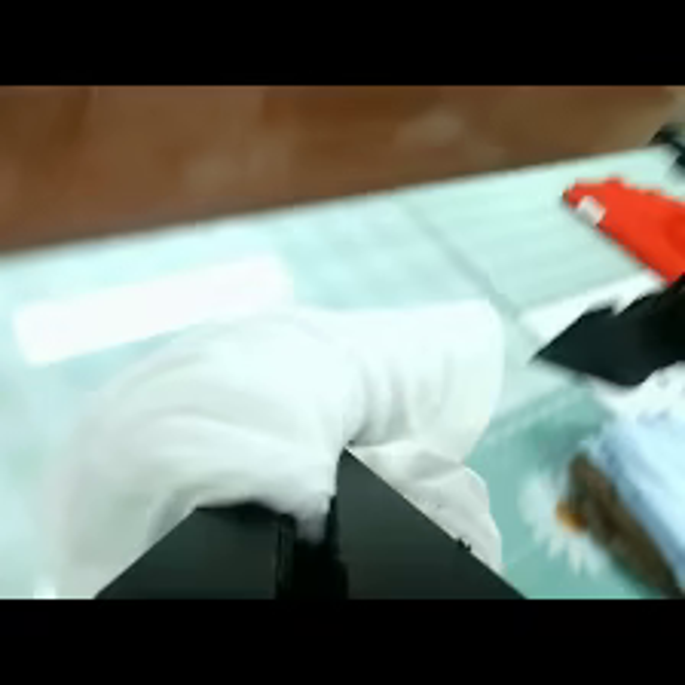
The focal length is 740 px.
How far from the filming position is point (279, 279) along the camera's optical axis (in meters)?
0.819

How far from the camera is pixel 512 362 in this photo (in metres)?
0.854

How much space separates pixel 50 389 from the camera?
63.7cm

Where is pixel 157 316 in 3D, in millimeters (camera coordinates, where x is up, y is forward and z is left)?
(38, 735, 162)

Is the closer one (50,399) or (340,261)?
(50,399)

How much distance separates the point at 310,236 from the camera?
34.53 inches

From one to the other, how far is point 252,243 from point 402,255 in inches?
7.63

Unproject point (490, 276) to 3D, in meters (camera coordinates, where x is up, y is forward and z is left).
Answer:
(0.100, 0.940, -0.219)

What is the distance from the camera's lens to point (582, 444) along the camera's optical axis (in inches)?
31.46

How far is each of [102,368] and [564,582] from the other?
1.548 ft

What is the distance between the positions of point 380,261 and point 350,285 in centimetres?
7.1

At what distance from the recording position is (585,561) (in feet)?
2.337

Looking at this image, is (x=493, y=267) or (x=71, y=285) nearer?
(x=71, y=285)

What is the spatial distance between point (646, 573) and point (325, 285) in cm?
43.3

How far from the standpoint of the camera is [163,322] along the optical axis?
732 millimetres

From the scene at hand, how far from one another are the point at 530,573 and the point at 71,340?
47.6 centimetres

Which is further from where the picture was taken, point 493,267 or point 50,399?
point 493,267

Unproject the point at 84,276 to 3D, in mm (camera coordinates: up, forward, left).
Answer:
(78, 736, 236)

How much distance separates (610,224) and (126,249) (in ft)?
2.240

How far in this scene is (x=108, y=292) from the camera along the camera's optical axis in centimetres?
73.5

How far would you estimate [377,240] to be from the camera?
36.00 inches
